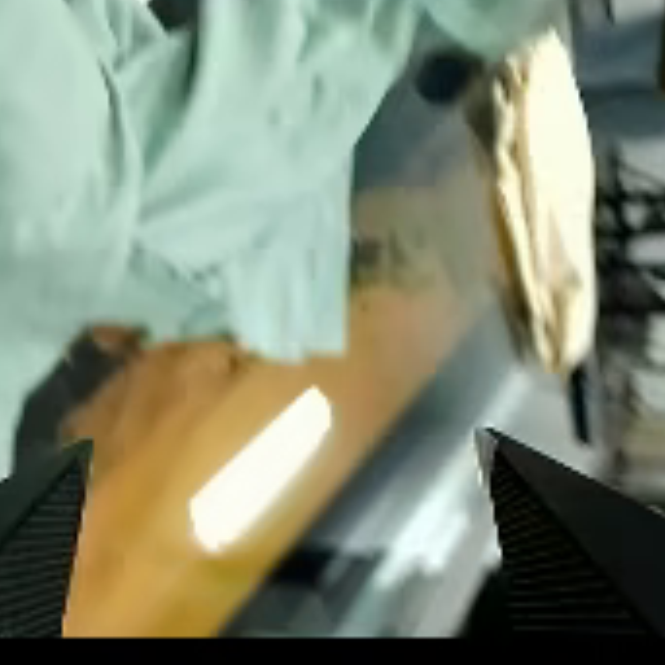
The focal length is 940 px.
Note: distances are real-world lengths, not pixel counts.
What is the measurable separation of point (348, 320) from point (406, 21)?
0.699ft

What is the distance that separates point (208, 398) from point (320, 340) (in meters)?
0.117

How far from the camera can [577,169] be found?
93.9 centimetres

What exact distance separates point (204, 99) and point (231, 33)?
44 millimetres

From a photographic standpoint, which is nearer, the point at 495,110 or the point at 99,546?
the point at 99,546

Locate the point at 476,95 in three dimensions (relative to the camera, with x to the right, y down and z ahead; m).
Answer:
(0.122, -0.203, 0.803)

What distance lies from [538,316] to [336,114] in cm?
42.8

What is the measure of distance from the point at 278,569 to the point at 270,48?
0.948ft

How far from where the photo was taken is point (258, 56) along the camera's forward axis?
476mm

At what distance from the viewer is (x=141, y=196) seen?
40.4 centimetres

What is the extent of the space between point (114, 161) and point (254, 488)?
0.687 ft

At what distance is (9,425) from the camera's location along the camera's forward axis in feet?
1.129

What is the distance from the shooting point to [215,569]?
48.0 cm

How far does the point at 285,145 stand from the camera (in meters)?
0.517

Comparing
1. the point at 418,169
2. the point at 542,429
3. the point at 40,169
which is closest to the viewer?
the point at 40,169

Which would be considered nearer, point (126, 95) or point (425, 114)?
point (126, 95)

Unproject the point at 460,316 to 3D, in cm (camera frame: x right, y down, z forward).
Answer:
(10.7, -1.3, 79.0)

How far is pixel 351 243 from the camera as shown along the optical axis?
605 millimetres

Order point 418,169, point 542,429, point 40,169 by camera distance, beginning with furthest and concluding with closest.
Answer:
point 542,429 > point 418,169 > point 40,169

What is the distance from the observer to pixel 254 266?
0.495m

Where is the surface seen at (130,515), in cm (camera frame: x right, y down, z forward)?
(-9.1, 8.2, 41.6)

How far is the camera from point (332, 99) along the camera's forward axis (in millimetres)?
557

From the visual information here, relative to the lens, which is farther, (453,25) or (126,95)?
(453,25)
